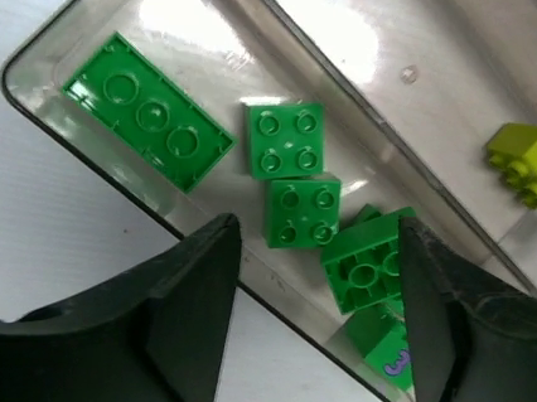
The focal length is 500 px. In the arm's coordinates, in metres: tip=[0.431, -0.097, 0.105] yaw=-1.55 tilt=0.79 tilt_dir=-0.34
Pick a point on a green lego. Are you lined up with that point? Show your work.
Green lego: at (364, 257)
Spot straight below the gripper: (272, 186)
Gap right in the picture ≈ 0.038 m
Gap up in the picture ≈ -0.033 m
Picture right, in the arm's axes = (cos(yaw), sin(yaw)) = (cos(-1.55), sin(-1.55)) = (0.021, -1.000)
Picture up, in the arm's axes = (-sin(yaw), cos(yaw)) = (1.000, 0.021)
Move = gap right × picture right + gap up × picture up = 0.038 × (0.021, -1.000) + (-0.033) × (1.000, 0.021) = (-0.032, -0.039) m
Goal = tip + move = (0.431, -0.097) + (-0.032, -0.039) = (0.399, -0.136) m
Length of the move = √((-0.032)² + (-0.039)²) = 0.050 m
Lined up (within 0.02 m)? 0.050 ≥ 0.02, so no
